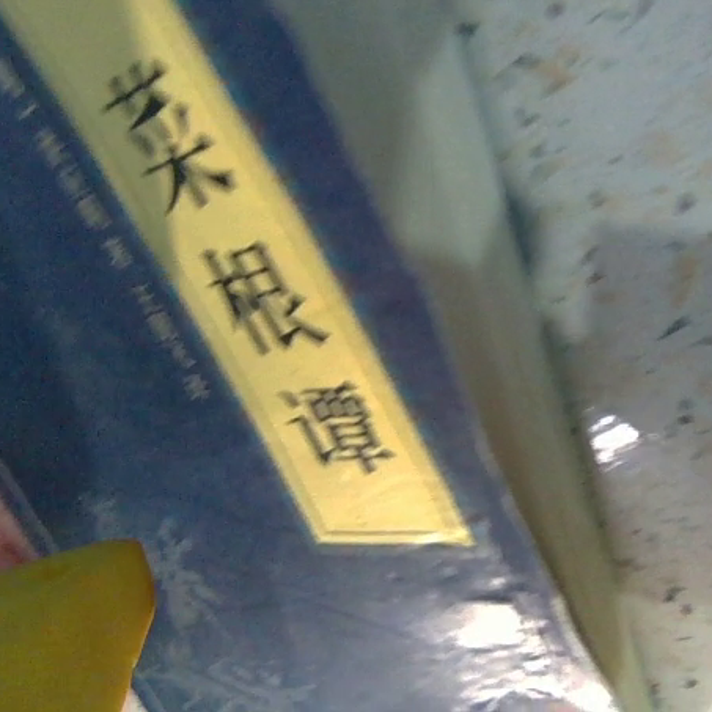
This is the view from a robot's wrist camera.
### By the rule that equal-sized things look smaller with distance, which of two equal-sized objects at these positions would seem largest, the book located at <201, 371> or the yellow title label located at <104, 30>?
the yellow title label

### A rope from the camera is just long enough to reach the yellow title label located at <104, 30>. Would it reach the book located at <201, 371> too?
no

